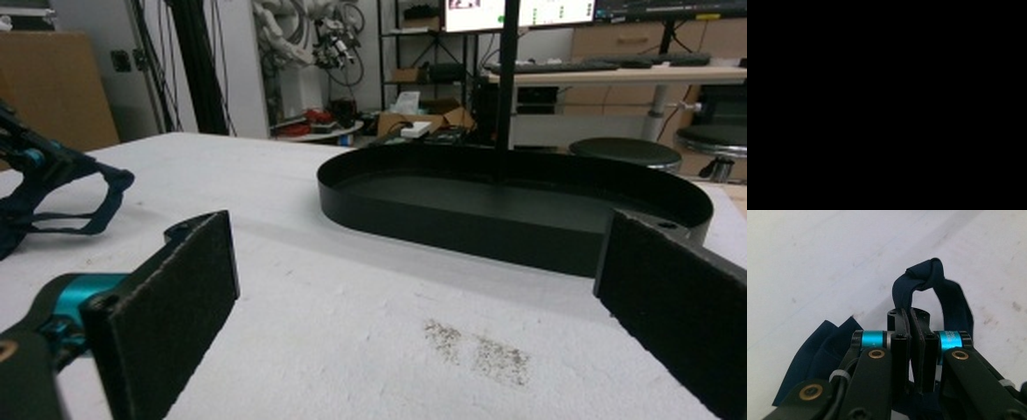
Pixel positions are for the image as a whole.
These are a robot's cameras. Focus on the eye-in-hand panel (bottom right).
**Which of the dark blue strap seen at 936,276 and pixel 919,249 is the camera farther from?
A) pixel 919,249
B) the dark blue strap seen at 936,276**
A)

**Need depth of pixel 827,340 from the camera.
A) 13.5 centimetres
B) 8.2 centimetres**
A)

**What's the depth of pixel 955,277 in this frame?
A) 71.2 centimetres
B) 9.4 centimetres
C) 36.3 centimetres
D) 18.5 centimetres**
D)

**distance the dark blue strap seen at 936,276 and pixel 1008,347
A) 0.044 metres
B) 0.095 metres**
B)

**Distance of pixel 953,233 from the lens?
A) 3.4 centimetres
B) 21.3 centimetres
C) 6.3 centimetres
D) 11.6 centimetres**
B)

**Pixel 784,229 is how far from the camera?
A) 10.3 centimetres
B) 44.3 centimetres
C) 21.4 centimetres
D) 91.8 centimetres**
C)

